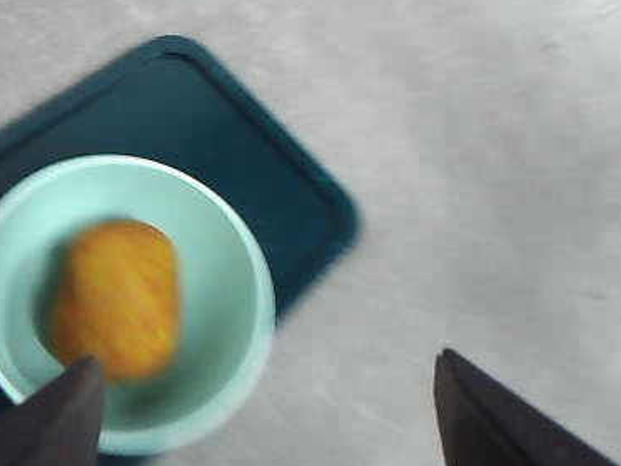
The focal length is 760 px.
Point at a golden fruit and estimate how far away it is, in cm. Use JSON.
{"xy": [117, 298], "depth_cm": 32.0}
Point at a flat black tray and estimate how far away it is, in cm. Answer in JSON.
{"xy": [211, 111], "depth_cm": 43.5}
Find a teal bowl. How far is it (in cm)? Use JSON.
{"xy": [212, 258], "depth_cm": 35.3}
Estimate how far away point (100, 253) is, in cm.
32.9
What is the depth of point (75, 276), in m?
0.327
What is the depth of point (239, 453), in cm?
35.5
